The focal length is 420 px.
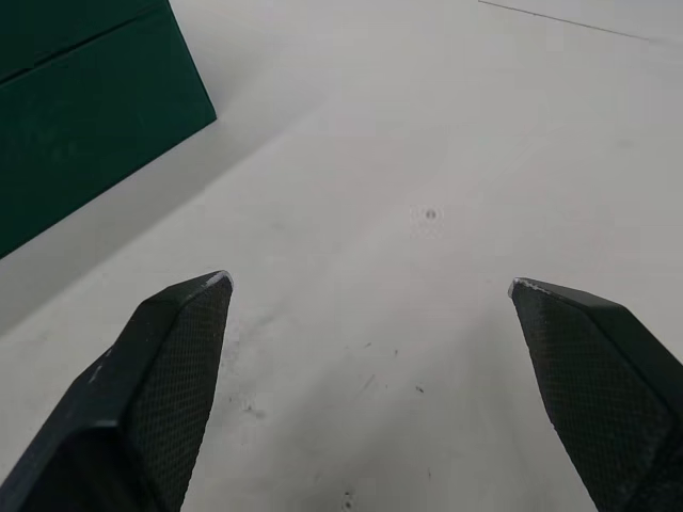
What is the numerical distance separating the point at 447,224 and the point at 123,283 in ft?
0.420

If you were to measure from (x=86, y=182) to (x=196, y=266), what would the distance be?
8.0 cm

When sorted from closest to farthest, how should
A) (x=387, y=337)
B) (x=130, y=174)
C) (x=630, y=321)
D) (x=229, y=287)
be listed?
1. (x=630, y=321)
2. (x=229, y=287)
3. (x=387, y=337)
4. (x=130, y=174)

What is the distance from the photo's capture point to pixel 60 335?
0.495ft

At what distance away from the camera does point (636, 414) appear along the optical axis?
0.201ft

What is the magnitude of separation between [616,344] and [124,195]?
0.656 feet

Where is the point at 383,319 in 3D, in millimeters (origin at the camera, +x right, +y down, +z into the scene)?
(14, 21, 138)

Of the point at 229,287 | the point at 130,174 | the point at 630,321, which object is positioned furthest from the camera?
the point at 130,174

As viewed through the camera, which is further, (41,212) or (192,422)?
(41,212)

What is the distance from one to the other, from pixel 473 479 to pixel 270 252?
10.1cm

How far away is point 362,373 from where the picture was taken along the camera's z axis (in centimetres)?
12.9

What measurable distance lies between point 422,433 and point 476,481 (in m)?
0.018

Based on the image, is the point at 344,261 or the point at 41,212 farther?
the point at 41,212

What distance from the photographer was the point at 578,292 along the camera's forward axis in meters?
0.084

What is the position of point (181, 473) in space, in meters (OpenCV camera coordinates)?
(-0.027, 0.037, 0.070)

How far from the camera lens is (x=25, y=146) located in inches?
6.56

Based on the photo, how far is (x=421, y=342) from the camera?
0.431 feet

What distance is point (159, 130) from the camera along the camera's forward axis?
0.204 m

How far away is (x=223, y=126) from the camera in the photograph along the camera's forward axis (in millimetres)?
217

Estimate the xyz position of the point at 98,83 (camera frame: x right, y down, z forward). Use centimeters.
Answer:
(-10.1, -7.2, 17.2)

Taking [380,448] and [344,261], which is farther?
[344,261]

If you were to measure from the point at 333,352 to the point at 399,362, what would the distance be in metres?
0.021

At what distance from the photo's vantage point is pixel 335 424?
12.1cm
